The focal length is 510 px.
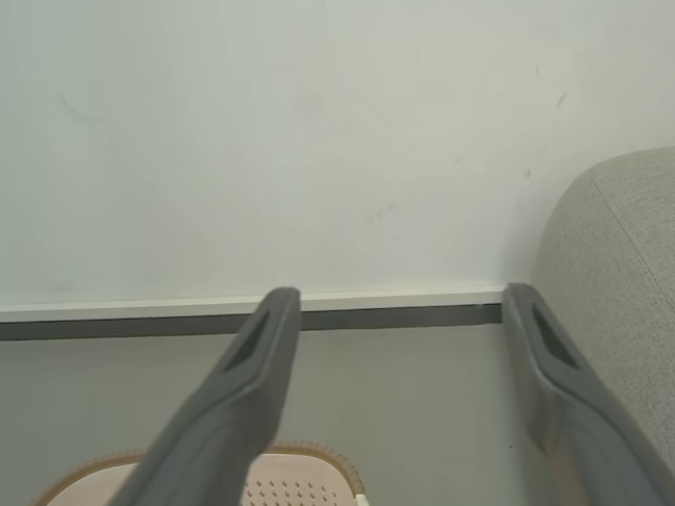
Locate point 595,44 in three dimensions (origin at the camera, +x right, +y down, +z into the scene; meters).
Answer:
(0.276, -0.226, 0.512)

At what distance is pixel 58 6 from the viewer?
1.896 ft

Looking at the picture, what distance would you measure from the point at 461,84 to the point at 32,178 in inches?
21.51

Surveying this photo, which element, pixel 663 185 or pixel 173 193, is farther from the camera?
pixel 173 193

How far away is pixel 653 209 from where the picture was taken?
1.230ft

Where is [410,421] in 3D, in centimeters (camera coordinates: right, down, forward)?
(9.1, 20.8, 62.6)

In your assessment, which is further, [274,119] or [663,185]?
[274,119]

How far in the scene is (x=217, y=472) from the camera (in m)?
0.080

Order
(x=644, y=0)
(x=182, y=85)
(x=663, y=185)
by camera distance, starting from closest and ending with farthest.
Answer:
(x=663, y=185) → (x=644, y=0) → (x=182, y=85)

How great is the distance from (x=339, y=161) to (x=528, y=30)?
26.2 centimetres

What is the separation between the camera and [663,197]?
1.245ft

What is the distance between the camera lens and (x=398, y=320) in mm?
762

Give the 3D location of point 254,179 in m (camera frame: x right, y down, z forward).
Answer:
(-0.101, -0.091, 0.663)

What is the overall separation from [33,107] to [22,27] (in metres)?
0.091

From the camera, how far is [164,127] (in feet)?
2.095

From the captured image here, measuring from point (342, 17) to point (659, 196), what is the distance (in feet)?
1.190

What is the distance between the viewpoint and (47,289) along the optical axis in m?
0.804

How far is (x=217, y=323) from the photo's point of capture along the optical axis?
0.807 metres

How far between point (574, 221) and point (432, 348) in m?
0.330

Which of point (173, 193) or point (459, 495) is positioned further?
point (173, 193)

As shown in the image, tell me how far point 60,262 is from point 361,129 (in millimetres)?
471

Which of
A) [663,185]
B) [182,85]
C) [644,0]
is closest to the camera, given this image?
[663,185]

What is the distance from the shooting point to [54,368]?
2.650 ft
